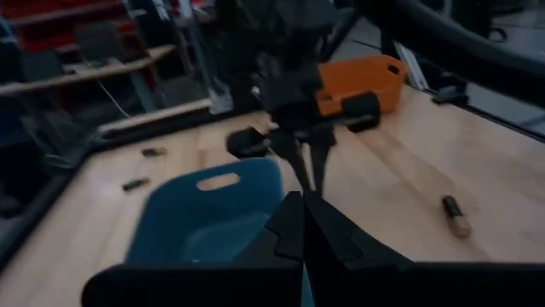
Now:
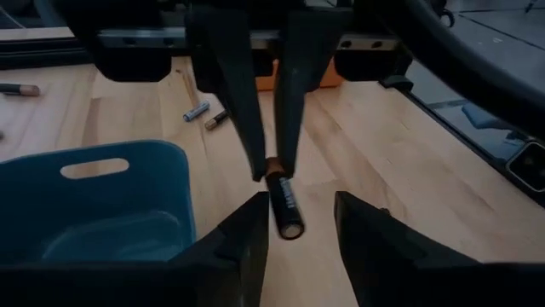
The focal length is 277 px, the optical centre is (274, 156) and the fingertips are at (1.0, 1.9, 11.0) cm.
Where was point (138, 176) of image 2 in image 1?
[247, 186]
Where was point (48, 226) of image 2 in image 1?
[188, 227]
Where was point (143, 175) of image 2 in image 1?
[250, 185]
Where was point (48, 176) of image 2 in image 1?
[188, 190]
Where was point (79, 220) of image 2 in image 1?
[207, 223]
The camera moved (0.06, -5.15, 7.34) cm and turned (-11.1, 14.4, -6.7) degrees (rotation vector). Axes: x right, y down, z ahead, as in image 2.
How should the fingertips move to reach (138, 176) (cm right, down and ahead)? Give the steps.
Same point in image 1: (247, 186)
Lens distortion: small
With the camera's turn undone = (247, 186) rotated by (11.1, -14.4, 6.7) degrees = (173, 124)
Disparity in y = 124 - 176 = -52 px
Pixels from centre = 124 - 156 = -32 px
Depth = (focal length * move down - pixels from centre * move ahead) / disparity = (277 * (-5.15) - (-32) * 7.34) / (-52) = (-1426.55 - (-234.88)) / (-52) = -1191.67 / (-52) = 22.9 cm
Right of the camera = (x - centre x) * depth / focal length = (138 - 274) * 22.9 / 277 = -11.2 cm
Down from the camera = (y - centre y) * depth / focal length = (176 - 156) * 22.9 / 277 = 1.7 cm
From the fingertips = (right, down, depth) - fingertips = (-11.2, 1.7, 22.9) - (1.0, 1.9, 11.0) = (-12.2, -0.2, 11.9) cm
If I closed now, would that point be between the fingertips? no
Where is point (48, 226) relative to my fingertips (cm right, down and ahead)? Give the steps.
Same point in image 1: (188, 227)
Lens distortion: small
With the camera's turn undone = (188, 227) rotated by (11.1, -14.4, 6.7) degrees = (102, 161)
Disparity in y = 161 - 226 = -65 px
Pixels from centre = 161 - 156 = 5 px
Depth = (focal length * move down - pixels from centre * move ahead) / disparity = (277 * (-5.15) - 5 * 7.34) / (-65) = (-1426.55 - 36.7) / (-65) = -1463.25 / (-65) = 22.5 cm
Right of the camera ~ -18.6 cm
Down from the camera ~ 5.8 cm
From the fingertips = (right, down, depth) - fingertips = (-18.6, 5.8, 22.5) - (1.0, 1.9, 11.0) = (-19.6, 3.9, 11.5) cm
If I closed now, would that point be between the fingertips? no
